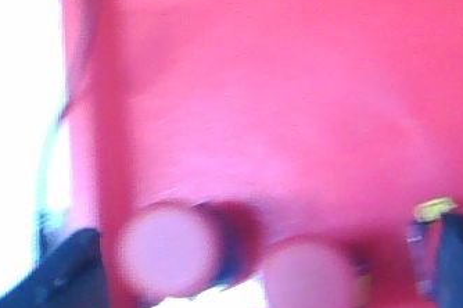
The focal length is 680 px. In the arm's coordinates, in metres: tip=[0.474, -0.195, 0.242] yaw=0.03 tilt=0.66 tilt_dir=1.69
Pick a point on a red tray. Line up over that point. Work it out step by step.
Red tray: at (347, 68)
Going straight down, the gripper lands at: (309, 285)
Error right in the picture: about 0.021 m
Error up in the picture: about 0.105 m
Picture right, in the arm's axes = (cos(yaw), sin(yaw)) = (cos(0.03), sin(0.03)) = (1.000, 0.030)
Picture up, in the arm's axes = (-sin(yaw), cos(yaw)) = (-0.030, 1.000)
Move = error right * picture right + error up * picture up = 0.021 * (1.000, 0.030) + 0.105 * (-0.030, 1.000) = (0.018, 0.106) m
New position = tip + move = (0.474, -0.195) + (0.018, 0.106) = (0.492, -0.089) m
Distance to move = sqrt(0.018^2 + 0.106^2) = 0.108 m
Lined up before moving (within 0.02 m)? 0.108 >= 0.02, so no
